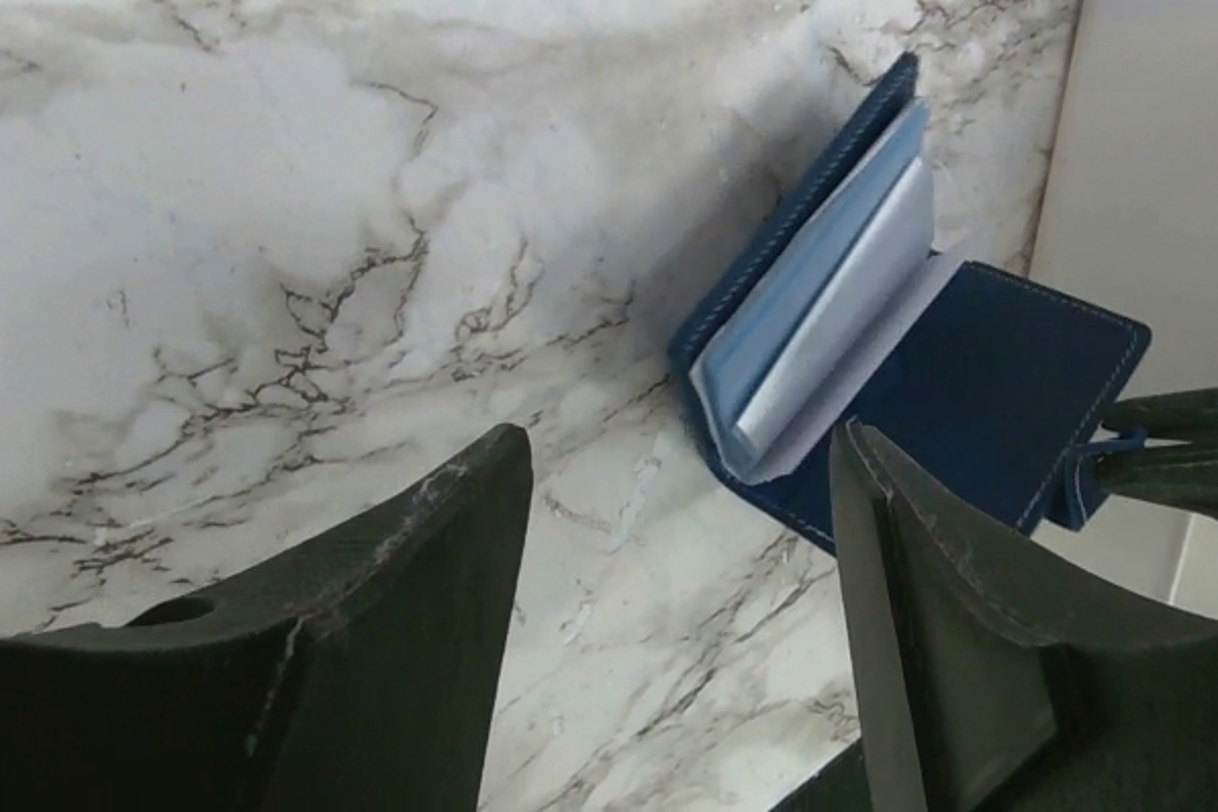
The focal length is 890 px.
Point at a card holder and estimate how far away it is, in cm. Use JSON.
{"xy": [889, 336], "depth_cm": 23.8}
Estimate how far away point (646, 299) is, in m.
0.228
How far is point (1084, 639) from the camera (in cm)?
6.2
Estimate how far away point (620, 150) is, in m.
0.214
